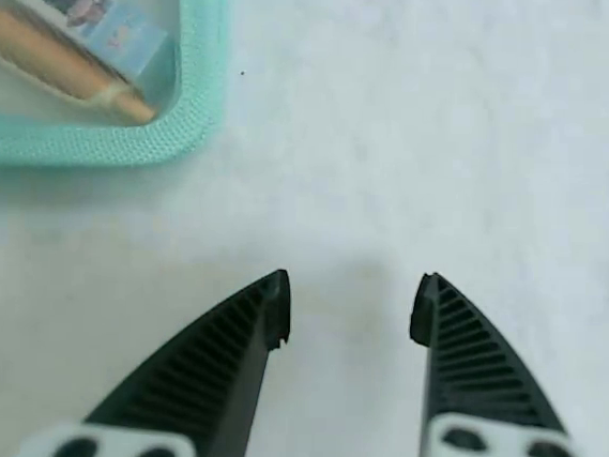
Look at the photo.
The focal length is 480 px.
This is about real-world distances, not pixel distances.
how far is it point (168, 397) to point (6, 286)
Roughly is fine. Tell me briefly.
=> Going straight from point (168, 397) to point (6, 286) covers 11 cm.
What is the depth value of point (459, 103)? Roughly is fine. Tell me briefly.
=> The distance from the camera to point (459, 103) is 18 cm.
What depth would a depth sensor at the camera report for point (486, 410)? Roughly is fine. Tell me briefly.
=> Point (486, 410) lies at roughly 8 cm from the camera.
distance from camera to point (6, 286)? Roughly is fine. Tell me briefly.
=> The image puts point (6, 286) at a depth of 17 cm.
Work out which of point (451, 1) and point (168, 397) is closer to the camera. Use a full sentence.
=> Of point (451, 1) and point (168, 397), nearest the camera position is point (168, 397).
How far are point (459, 103) and point (406, 349) from each other? Roughly is fine. Use a full sentence.
=> Taking depth into account, point (459, 103) and point (406, 349) are 10 cm apart.
What is the distance between the camera and point (406, 349)? Roughly is fine. Tell me briefly.
=> Looking through the camera, point (406, 349) is about 17 cm away.
how far away is point (330, 437) from point (486, 410)
Roughly is fine. Use a full sentence.
=> The vector from point (486, 410) to point (330, 437) has a length of 10 cm.
